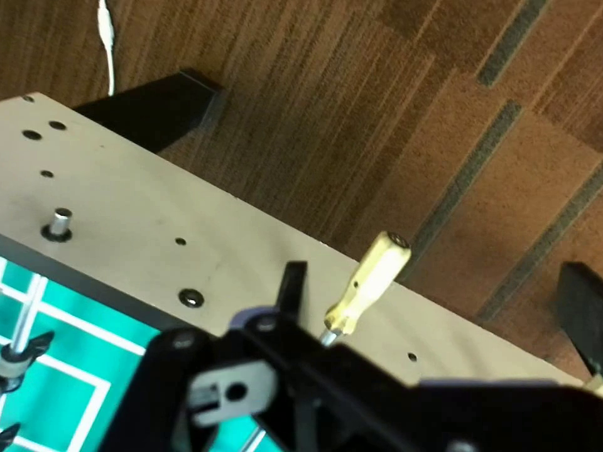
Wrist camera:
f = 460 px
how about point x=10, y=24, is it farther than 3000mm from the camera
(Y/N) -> N
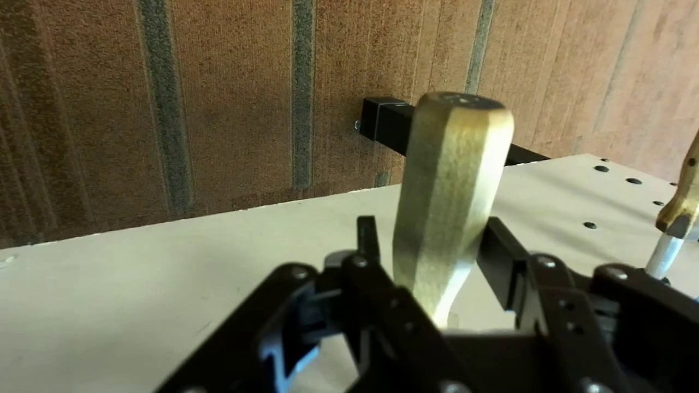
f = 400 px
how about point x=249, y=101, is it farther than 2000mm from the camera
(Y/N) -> N
